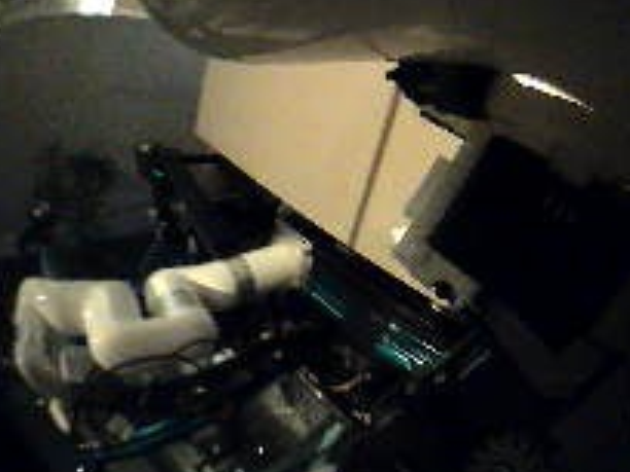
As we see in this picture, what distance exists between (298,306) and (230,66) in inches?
29.17

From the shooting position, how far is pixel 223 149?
2.213 feet

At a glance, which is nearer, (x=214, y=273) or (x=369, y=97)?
(x=369, y=97)

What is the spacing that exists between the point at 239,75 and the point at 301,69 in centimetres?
29.4

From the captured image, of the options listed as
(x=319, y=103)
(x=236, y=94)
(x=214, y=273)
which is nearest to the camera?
(x=319, y=103)

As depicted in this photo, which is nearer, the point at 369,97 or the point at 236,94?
the point at 369,97

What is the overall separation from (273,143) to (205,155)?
87.0 cm

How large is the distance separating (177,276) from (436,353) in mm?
480

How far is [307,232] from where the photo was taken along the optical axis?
21.52 inches

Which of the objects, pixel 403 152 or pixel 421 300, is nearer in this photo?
pixel 403 152

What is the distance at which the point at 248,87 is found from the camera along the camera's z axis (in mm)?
530

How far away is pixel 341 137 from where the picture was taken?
1.129 ft

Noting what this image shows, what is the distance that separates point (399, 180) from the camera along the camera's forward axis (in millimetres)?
291

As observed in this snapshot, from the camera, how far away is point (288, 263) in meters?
0.54

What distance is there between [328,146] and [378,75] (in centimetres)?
13.9

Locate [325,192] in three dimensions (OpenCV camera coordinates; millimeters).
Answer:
(17, -72, 392)

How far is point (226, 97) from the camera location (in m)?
0.63

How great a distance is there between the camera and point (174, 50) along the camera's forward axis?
1283mm

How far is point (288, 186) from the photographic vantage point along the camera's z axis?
465mm

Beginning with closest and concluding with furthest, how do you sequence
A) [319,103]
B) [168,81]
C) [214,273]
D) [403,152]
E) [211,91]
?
1. [403,152]
2. [319,103]
3. [214,273]
4. [211,91]
5. [168,81]

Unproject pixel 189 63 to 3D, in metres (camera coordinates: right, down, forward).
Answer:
(-1.058, -1.261, 1.430)

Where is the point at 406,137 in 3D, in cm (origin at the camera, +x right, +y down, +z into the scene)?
(11.6, -12.8, 27.0)

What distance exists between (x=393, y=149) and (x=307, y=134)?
0.18m
